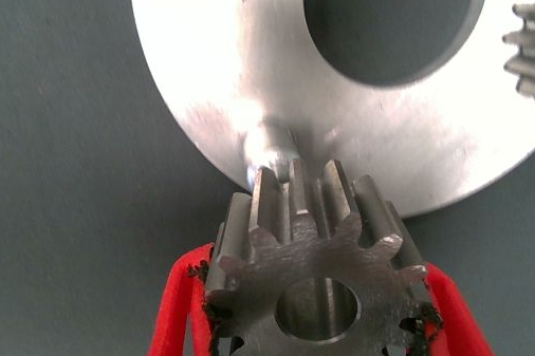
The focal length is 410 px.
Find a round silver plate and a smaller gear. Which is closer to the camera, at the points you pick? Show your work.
Round silver plate: pixel (235, 61), depth: about 11.4 cm
Smaller gear: pixel (317, 270), depth: about 7.4 cm
Depths: 7.4 < 11.4
Answer: smaller gear
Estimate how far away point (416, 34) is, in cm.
12.2
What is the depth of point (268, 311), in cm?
7.7
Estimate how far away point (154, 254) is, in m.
0.14
